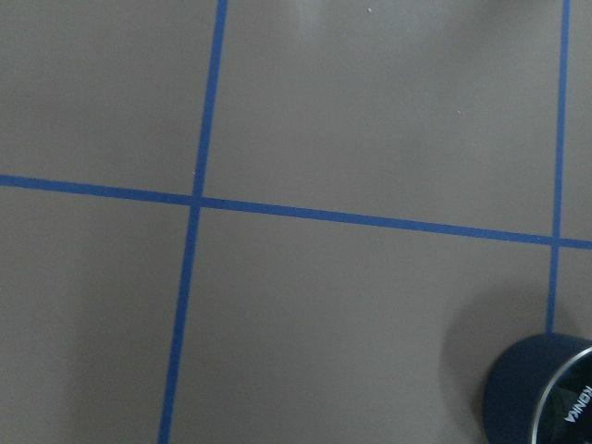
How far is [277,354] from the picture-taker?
42.3 centimetres

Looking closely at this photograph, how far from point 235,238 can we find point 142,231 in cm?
8.7

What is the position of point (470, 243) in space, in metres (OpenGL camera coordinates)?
(0.189, -0.022, -0.466)

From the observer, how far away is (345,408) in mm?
432

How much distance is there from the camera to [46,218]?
0.392 metres

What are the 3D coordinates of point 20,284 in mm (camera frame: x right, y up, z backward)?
(-248, -55, -386)

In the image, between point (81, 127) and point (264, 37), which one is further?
point (264, 37)

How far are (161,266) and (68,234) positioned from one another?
88 millimetres

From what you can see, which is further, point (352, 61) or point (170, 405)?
point (352, 61)

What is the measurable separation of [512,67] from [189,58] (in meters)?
0.357

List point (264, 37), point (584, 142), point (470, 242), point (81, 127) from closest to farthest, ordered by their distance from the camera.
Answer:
point (81, 127), point (264, 37), point (470, 242), point (584, 142)

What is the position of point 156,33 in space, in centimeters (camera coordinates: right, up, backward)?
(-13.5, 18.5, -41.7)

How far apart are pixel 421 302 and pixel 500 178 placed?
0.165 m

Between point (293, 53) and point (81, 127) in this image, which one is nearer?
point (81, 127)

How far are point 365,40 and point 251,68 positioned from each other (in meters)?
0.127

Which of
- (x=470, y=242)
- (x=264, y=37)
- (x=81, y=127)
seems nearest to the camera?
(x=81, y=127)

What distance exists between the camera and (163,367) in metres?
0.403

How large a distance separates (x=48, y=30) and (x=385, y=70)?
1.090 ft

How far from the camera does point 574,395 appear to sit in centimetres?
44.9

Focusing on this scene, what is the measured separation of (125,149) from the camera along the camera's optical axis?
1.335 feet

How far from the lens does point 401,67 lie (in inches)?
18.14

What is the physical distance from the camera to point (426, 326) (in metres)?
0.452

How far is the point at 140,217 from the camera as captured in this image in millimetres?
406
